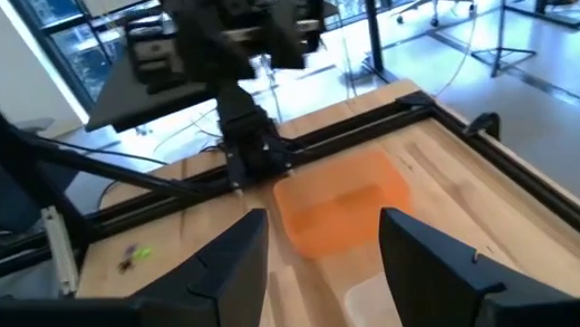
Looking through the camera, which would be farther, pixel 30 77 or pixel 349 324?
pixel 30 77

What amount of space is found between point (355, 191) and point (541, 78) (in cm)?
219.8

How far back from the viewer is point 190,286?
0.201ft

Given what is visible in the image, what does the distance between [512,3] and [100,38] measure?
3.559m

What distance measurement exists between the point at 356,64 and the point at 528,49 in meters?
1.218

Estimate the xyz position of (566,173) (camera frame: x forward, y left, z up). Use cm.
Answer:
(158.7, -123.6, -4.5)

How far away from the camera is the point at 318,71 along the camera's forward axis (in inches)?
118.52

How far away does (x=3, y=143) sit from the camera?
0.557 meters

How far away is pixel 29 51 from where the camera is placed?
2974 mm

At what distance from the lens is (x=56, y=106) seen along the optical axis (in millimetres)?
3215

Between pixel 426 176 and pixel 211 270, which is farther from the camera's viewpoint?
pixel 426 176

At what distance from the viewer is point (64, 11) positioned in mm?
3116

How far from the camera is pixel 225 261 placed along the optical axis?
0.071 m

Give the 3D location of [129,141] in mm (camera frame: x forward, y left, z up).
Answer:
(2843, 1254, 175)

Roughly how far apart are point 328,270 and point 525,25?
3.134 meters

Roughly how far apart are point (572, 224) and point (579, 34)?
2.790 metres

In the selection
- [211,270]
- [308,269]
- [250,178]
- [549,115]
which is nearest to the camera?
[211,270]

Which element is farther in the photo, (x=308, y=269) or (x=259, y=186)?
(x=259, y=186)

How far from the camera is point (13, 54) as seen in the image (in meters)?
2.926

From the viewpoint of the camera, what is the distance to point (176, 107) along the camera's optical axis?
3.446 feet

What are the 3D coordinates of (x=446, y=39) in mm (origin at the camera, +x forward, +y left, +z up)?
(2908, -1279, 1010)

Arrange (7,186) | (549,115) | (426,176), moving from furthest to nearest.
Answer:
1. (549,115)
2. (7,186)
3. (426,176)

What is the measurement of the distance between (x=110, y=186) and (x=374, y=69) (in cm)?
237.1
